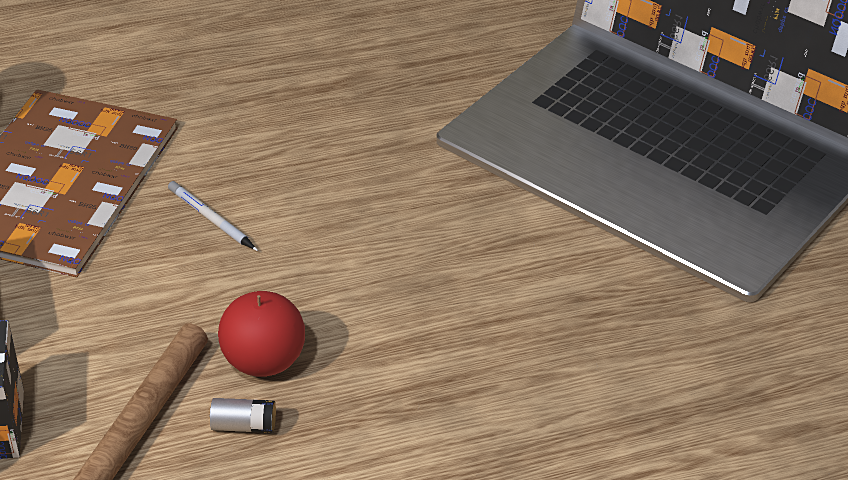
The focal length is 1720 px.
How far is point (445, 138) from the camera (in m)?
1.650
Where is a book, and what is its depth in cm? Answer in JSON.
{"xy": [71, 176], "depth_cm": 160.6}
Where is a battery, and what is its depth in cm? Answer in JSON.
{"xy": [242, 415], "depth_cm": 137.5}
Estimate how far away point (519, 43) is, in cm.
178.4
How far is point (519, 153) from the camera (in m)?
1.634
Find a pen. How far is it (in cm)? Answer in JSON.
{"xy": [210, 214], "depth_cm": 157.2}
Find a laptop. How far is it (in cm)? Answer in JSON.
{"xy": [681, 129], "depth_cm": 166.3}
